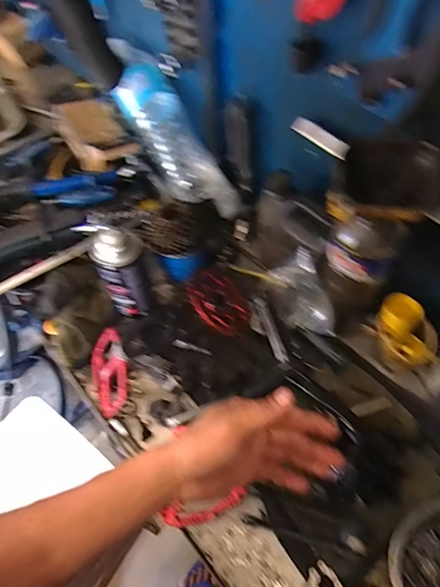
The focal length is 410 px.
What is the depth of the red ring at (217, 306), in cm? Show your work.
Endpoints: (196, 272), (241, 333)
Actual span ≈ 11.8 cm
Span in the image = √((241 − 196)² + (333 − 272)²) = 76 px
Distance from the camera = focal length × actual span ÷ span in the image = 410 × 11.8 ÷ 76 = 63.7 cm
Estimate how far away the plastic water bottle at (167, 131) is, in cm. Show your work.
Endpoints: (130, 65), (225, 219)
Actual span ≈ 31.3 cm
Span in the image = √((225 − 130)² + (219 − 65)²) = 181 px
Distance from the camera = focal length × actual span ÷ span in the image = 410 × 31.3 ÷ 181 = 70.9 cm
